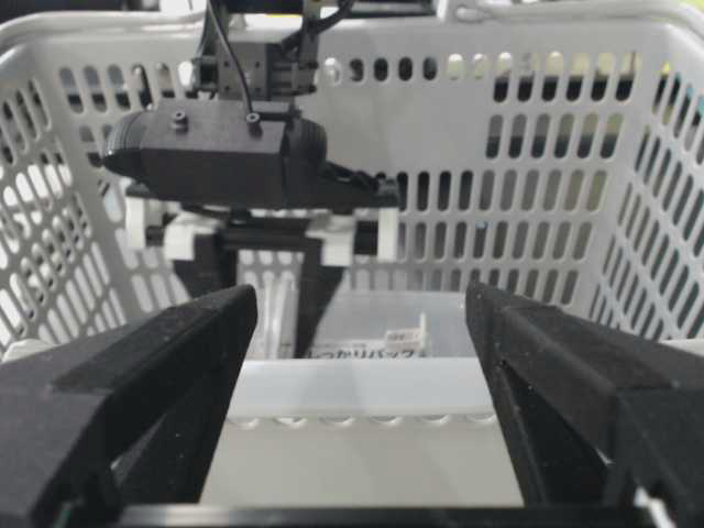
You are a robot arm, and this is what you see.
3D distance between point (62,334) and point (80,419) (cm)	42
point (293,245) camera distance (cm)	37
point (277,334) range from camera (cm)	50
